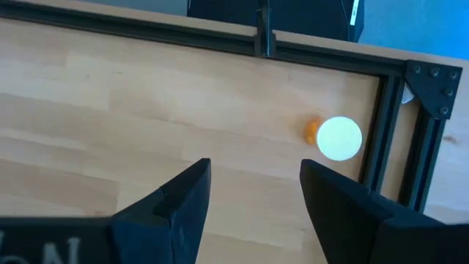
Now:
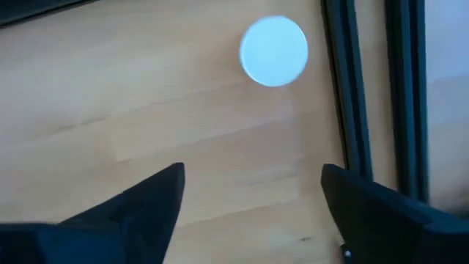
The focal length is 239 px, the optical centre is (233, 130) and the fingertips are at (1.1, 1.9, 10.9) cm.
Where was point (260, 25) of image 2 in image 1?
[337, 119]
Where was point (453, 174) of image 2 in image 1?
out of view
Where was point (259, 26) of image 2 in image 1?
[335, 120]
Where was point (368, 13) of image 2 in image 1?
[400, 139]
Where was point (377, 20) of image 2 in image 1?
[405, 146]
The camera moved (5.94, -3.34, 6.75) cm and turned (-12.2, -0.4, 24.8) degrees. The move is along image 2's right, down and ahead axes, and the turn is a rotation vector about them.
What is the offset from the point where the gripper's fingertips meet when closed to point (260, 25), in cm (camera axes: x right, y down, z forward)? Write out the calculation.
Same point in image 1: (337, 119)
Lens distortion: small
Corrected for the turn = (337, 119) rotated by (12.2, 0.4, -24.8) degrees = (318, 22)
Parallax in x = 318 − 260 = 58 px
Pixels from centre = 318 − 233 = 85 px
Depth = (focal length × move right − pixels from centre × move ahead) / parallax = (239 × 5.94 − 85 × 6.75) / 58 = (1419.66 − 573.75) / 58 = 845.91 / 58 = 14.6 cm
Right of the camera = (x − centre x) × depth / focal length = (260 − 233) × 14.6 / 239 = 1.6 cm
Down from the camera = (y − centre y) × depth / focal length = (25 − 130) × 14.6 / 239 = -6.4 cm
Offset = (right, down, depth) − fingertips = (1.6, -6.4, 14.6) − (1.1, 1.9, 10.9) = (0.5, -8.3, 3.7) cm
Would the fingertips close on that exact spot? no
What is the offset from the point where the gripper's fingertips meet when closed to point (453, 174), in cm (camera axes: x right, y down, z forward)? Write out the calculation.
Same point in image 1: out of view, so can't triangulate
Depth ≈ 24.0 cm
Right of the camera ≈ 22.5 cm
Down from the camera ≈ 4.5 cm
Offset = (right, down, depth) − fingertips = (22.5, 4.5, 24.0) − (1.1, 1.9, 10.9) = (21.4, 2.6, 13.1) cm
Would the fingertips close on that exact spot? no
